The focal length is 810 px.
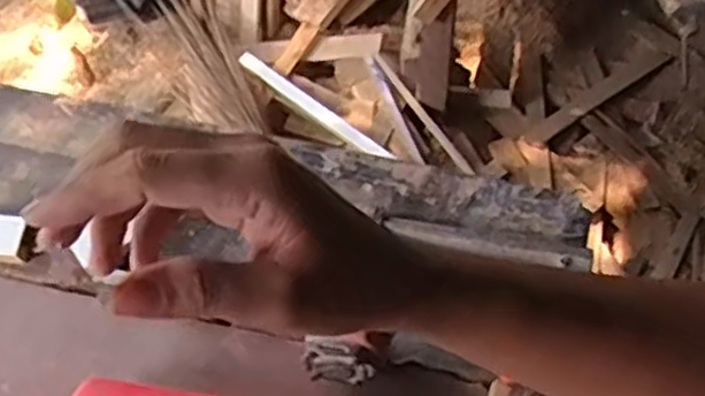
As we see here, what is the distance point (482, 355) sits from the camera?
39.2 centimetres

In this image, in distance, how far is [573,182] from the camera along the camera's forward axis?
1728 mm

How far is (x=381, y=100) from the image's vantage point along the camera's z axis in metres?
1.805

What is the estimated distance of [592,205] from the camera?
66.44 inches

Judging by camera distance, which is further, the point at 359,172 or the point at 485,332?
the point at 359,172

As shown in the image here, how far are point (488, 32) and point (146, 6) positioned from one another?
81.8 cm

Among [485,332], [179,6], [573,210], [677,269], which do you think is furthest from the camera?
[179,6]

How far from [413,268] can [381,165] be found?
455 millimetres

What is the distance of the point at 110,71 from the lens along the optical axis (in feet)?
6.786

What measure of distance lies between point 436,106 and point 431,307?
1.459 m

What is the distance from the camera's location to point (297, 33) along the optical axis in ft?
6.303

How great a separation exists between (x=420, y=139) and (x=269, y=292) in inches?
58.65

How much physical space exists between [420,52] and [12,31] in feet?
3.715

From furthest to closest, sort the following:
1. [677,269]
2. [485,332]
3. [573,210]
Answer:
1. [677,269]
2. [573,210]
3. [485,332]

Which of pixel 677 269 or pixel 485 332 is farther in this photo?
pixel 677 269

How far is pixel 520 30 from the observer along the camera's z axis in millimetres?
2020

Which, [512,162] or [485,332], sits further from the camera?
[512,162]

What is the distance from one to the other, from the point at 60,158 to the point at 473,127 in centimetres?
114.4

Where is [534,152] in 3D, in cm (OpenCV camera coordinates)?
(40.6, -9.7, 179.0)

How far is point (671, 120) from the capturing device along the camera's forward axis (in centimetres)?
184.9

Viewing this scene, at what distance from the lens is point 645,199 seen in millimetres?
1724

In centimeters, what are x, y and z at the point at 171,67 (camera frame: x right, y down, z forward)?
(-43.3, -30.9, 207.2)

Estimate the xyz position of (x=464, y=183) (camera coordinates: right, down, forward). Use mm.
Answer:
(109, -12, 776)
